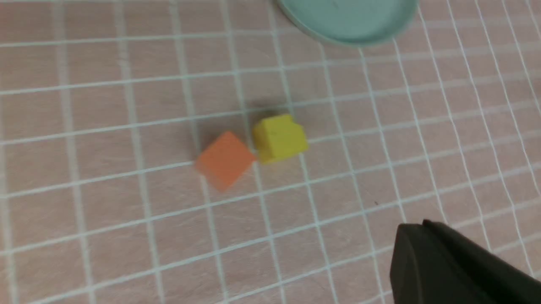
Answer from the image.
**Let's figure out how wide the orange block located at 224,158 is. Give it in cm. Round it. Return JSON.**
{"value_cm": 4}

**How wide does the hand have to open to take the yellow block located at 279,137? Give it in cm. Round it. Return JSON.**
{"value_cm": 5}

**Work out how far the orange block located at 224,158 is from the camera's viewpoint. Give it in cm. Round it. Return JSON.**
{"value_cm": 30}

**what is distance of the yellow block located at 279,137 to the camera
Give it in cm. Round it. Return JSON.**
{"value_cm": 32}

